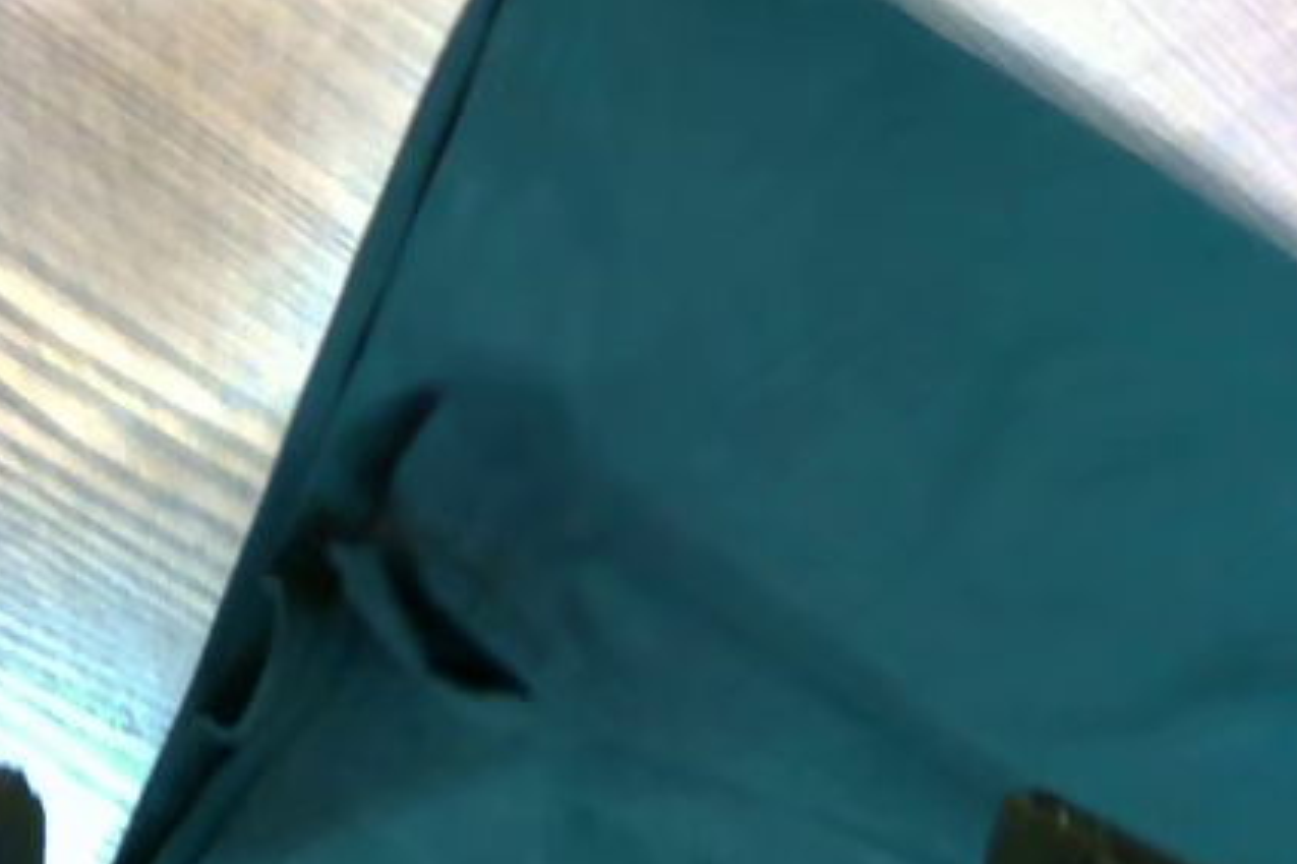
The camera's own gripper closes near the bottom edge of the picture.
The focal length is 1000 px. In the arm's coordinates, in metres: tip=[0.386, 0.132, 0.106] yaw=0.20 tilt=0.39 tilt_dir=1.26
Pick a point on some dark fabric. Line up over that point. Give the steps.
Dark fabric: at (865, 483)
Spot straight below the gripper: (407, 576)
Gap right in the picture ≈ 0.100 m
Gap up in the picture ≈ 0.017 m
Picture right, in the arm's axes = (cos(yaw), sin(yaw)) = (cos(0.20), sin(0.20)) = (0.980, 0.199)
Picture up, in the arm's axes = (-sin(yaw), cos(yaw)) = (-0.199, 0.980)
Move = gap right · picture right + gap up · picture up = 0.100 · (0.980, 0.199) + 0.017 · (-0.199, 0.980) = (0.095, 0.037) m
Goal = tip + move = (0.386, 0.132) + (0.095, 0.037) = (0.481, 0.169) m
Length of the move = √(0.095² + 0.037²) = 0.102 m
Lined up to begin with (within 0.02 m)? 0.102 ≥ 0.02, so no
